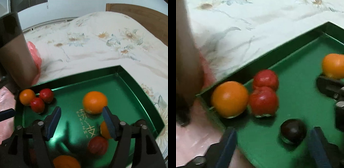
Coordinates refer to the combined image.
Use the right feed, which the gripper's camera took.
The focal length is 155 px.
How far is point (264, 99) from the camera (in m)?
0.161
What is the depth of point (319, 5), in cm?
38.6
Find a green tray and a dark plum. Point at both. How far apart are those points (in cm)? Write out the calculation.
Green tray: at (298, 56), depth ≈ 25.1 cm
Dark plum: at (293, 131), depth ≈ 14.4 cm
Difference in the image plane ≈ 9.8 cm
Depth difference = 25.1 − 14.4 = 10.7 cm
Total distance = √(difference in the image plane² + depth difference²) = √(9.8² + 10.7²) = 14.5 cm
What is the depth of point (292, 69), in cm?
23.0
